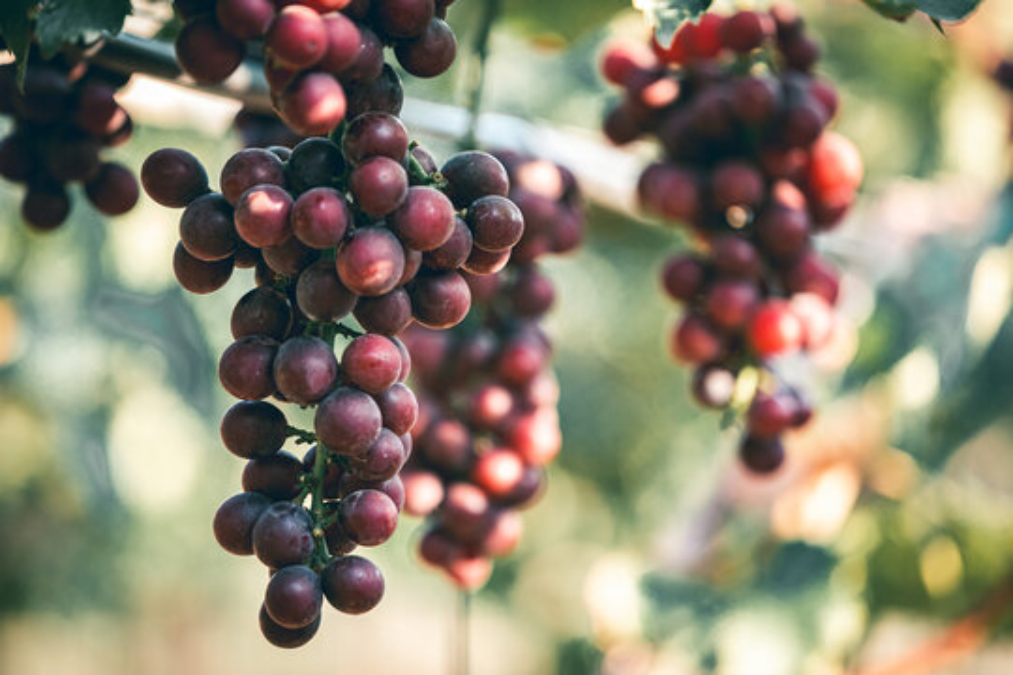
Tell me if the dark red grape at pixel (254, 430) would slide into a 0.88 cm opening without touching the sides. -> no
I'm wondering how far the grape stem at pixel (319, 507) is from the hanging grape bunch at pixel (295, 327). (in centimeters) Reply in plain English. -> distance from the hanging grape bunch at pixel (295, 327) to the grape stem at pixel (319, 507) is roughly 5.8 cm
What's the camera depth reading for the dark red grape at pixel (254, 430)? (in centimeters) Reply in plain English. -> Seen from the camera, the dark red grape at pixel (254, 430) lies at a depth of 49.4 cm.
